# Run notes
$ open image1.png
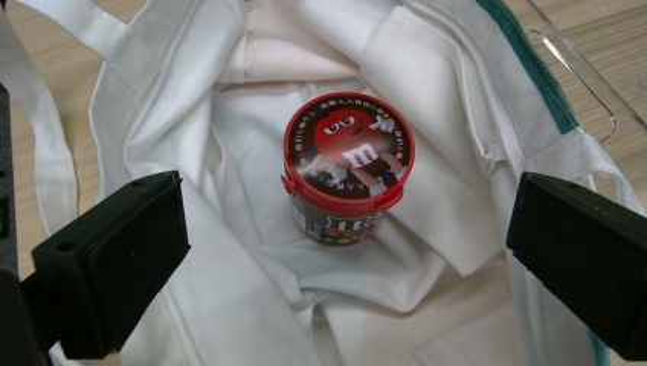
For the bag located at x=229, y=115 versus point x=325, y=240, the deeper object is the bag located at x=229, y=115.
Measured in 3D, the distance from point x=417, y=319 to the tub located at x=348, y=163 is 4.2 inches.
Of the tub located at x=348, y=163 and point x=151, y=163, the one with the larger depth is point x=151, y=163.
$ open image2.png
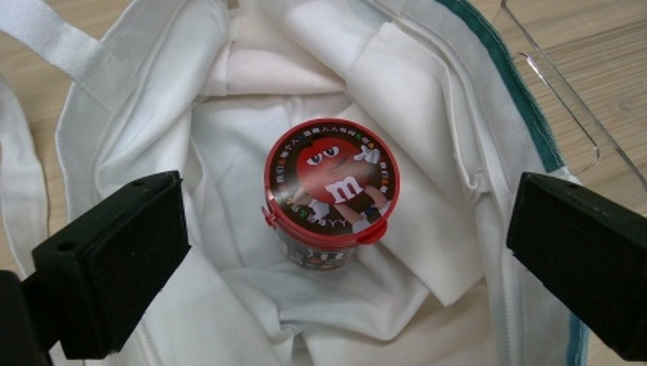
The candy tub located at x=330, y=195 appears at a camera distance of 5.9 inches.
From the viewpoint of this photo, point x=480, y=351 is 6.2 inches away.
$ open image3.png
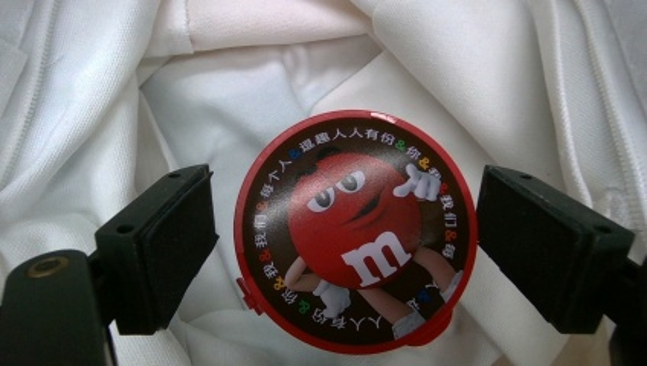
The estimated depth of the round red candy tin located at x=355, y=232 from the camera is 3.3 inches.
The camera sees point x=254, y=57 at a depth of 6.8 inches.
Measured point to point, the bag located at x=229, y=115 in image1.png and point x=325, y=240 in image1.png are 5.1 inches apart.
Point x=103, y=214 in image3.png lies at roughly 5.1 inches from the camera.
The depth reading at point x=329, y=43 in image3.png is 6.9 inches.
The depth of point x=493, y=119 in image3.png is 5.4 inches.
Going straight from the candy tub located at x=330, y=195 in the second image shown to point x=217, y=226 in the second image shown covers 4.1 inches.
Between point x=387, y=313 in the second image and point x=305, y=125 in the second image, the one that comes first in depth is point x=305, y=125 in the second image.
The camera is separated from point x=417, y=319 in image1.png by 7.7 inches.
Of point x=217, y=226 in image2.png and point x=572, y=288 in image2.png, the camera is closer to point x=572, y=288 in image2.png.
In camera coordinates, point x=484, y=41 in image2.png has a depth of 7.5 inches.
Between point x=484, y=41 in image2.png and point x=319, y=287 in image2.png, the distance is 6.7 inches.
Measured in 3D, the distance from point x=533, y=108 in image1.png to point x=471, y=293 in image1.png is 4.6 inches.
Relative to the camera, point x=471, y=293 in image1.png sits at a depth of 8.2 inches.
